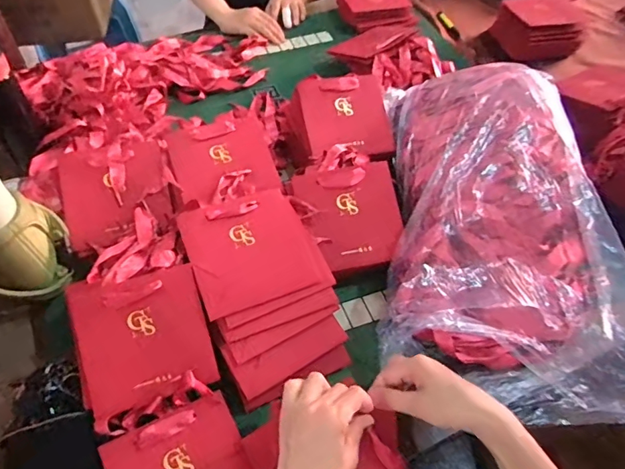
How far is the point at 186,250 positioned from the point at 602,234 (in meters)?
0.508

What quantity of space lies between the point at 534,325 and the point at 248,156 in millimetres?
430

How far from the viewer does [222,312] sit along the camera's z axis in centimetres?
54.1

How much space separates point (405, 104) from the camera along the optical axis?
0.774 meters

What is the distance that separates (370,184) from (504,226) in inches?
7.06

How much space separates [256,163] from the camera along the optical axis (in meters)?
0.670

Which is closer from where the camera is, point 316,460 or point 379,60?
point 316,460

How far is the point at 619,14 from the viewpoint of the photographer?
3.581 feet

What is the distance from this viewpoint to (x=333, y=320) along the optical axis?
57.5 cm

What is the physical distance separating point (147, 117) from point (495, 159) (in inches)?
22.74

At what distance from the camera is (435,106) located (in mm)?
723

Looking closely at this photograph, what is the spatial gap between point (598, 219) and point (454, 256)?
171 mm

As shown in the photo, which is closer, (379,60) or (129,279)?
(129,279)

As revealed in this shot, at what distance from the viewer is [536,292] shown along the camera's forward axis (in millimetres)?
582

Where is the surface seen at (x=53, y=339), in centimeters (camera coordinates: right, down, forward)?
(-34.4, 13.9, 61.1)

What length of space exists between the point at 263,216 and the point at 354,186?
0.460 ft

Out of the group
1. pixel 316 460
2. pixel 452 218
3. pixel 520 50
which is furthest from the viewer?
pixel 520 50

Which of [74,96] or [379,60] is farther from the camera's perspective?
[379,60]

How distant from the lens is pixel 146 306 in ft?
1.802

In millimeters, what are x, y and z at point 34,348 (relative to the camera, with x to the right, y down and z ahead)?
(-365, 149, 603)

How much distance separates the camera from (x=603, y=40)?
103.4 cm

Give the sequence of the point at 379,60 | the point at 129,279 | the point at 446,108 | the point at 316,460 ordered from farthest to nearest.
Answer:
1. the point at 379,60
2. the point at 446,108
3. the point at 129,279
4. the point at 316,460

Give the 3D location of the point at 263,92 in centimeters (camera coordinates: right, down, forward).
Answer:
(-9.5, -27.5, 90.6)
